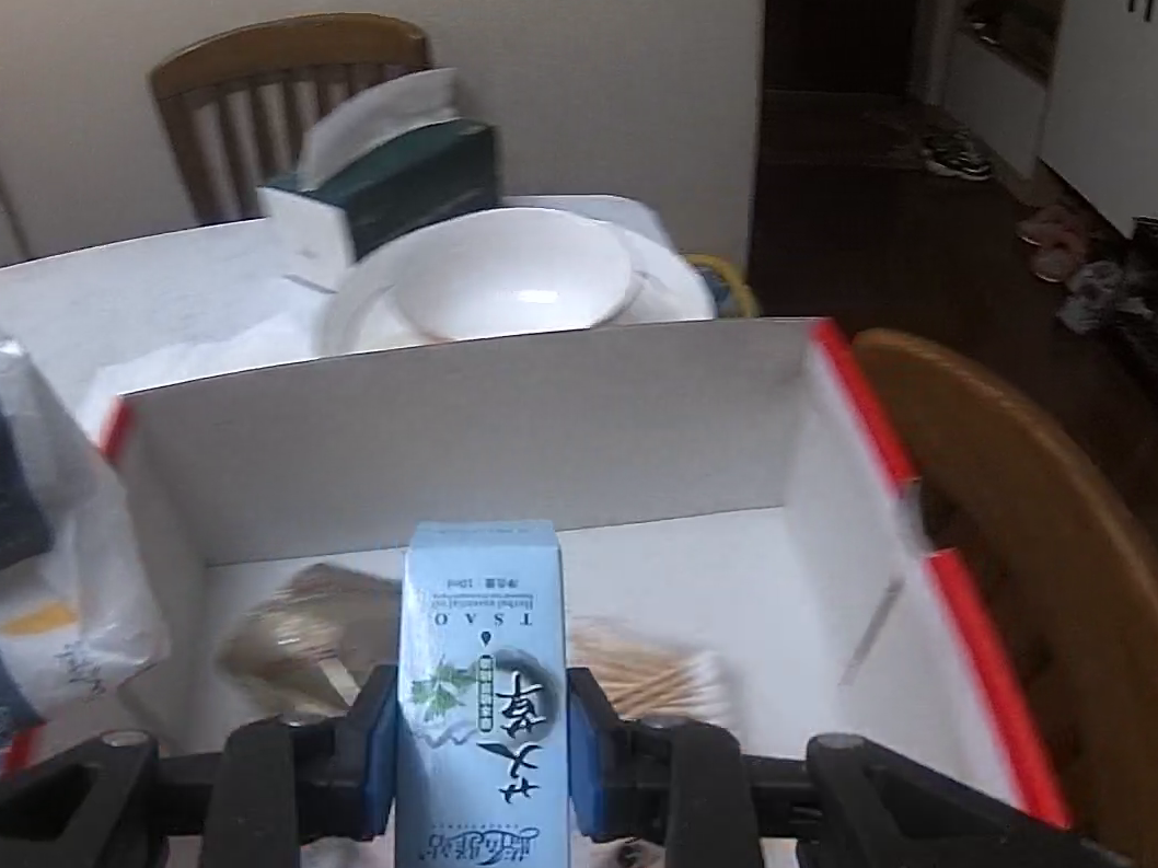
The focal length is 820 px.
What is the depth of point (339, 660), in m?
0.280
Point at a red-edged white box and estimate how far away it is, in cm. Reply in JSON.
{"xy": [724, 481], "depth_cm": 34.8}
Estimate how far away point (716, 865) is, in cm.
6.5
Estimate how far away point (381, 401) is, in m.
0.310
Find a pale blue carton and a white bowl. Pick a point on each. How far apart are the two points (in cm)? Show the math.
Pale blue carton: at (481, 826), depth ≈ 12.1 cm
White bowl: at (517, 268), depth ≈ 39.5 cm
Difference across the image ≈ 16.5 cm
Depth difference = 39.5 - 12.1 = 27.4 cm
Distance = √(difference across the image² + depth difference²) = √(16.5² + 27.4²) = 32.0 cm
